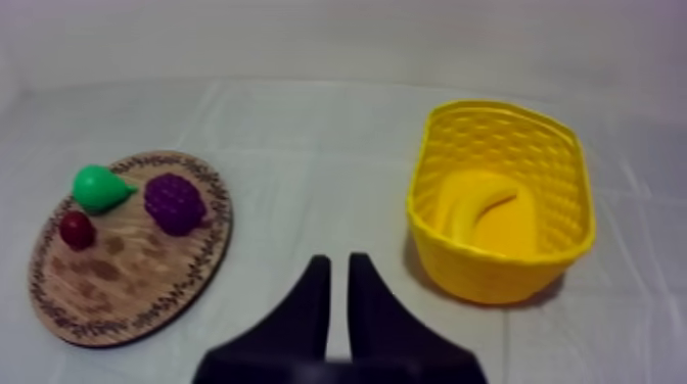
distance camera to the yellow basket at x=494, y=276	31 centimeters
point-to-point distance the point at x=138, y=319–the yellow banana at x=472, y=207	39 centimeters
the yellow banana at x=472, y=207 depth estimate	44 centimeters
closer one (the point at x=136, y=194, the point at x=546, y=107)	the point at x=136, y=194
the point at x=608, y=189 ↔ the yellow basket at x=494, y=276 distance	29 centimeters
